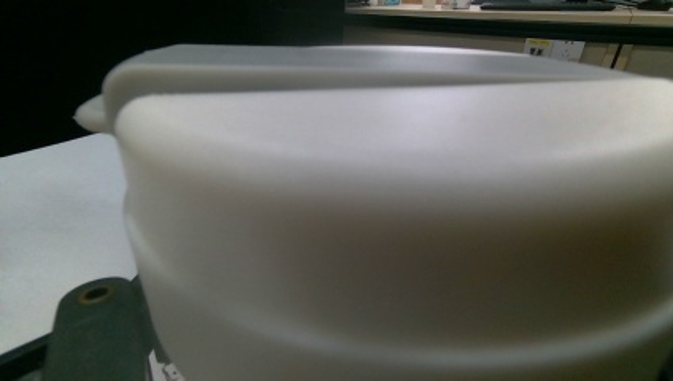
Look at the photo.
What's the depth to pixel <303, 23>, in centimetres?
The depth is 107.8 centimetres.
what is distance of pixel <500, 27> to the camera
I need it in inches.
Around 45.9 inches.
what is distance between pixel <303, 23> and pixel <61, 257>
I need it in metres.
Just about 1.026 metres.
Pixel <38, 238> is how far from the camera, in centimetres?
Estimated at 24.7 centimetres.
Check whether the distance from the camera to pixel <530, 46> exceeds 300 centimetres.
No
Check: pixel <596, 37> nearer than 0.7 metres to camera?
No
